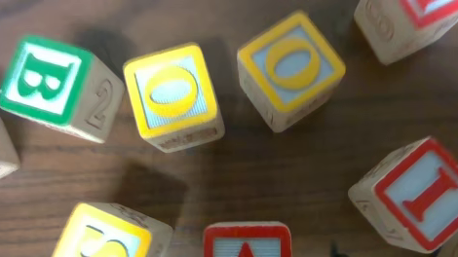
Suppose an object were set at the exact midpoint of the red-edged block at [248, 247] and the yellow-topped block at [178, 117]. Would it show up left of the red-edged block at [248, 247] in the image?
Yes.
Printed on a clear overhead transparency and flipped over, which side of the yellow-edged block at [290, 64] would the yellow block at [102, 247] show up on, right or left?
Right.
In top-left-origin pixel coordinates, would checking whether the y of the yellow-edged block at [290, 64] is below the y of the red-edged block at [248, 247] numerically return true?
Yes.
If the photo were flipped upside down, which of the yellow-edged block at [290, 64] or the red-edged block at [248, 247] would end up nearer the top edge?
The red-edged block.
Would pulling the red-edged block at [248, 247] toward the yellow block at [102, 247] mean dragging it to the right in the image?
No.
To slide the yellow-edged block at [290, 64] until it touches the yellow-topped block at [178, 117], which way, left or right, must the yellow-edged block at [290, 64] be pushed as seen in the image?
Left.
